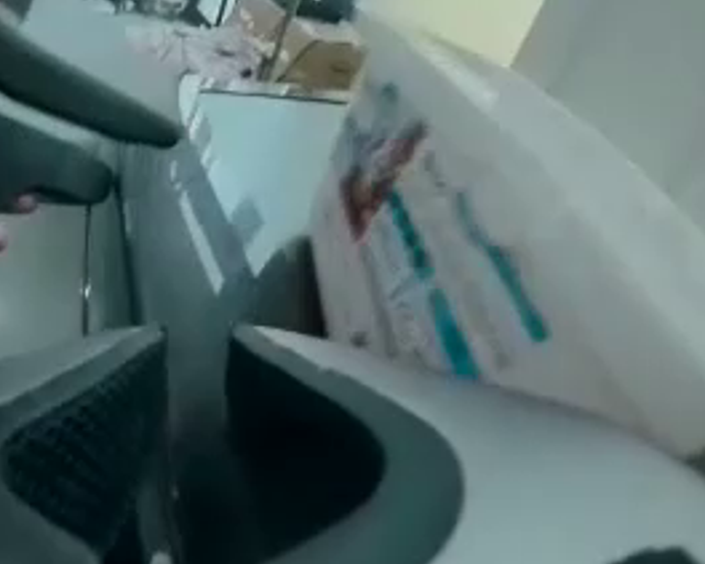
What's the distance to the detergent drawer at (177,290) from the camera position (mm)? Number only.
144
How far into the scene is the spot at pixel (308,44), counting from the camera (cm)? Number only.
99.5
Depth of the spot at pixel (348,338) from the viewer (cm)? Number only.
13.2
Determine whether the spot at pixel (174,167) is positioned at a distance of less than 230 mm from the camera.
Yes.
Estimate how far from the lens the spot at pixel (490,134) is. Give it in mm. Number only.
86
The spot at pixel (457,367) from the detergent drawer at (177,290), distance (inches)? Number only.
3.9
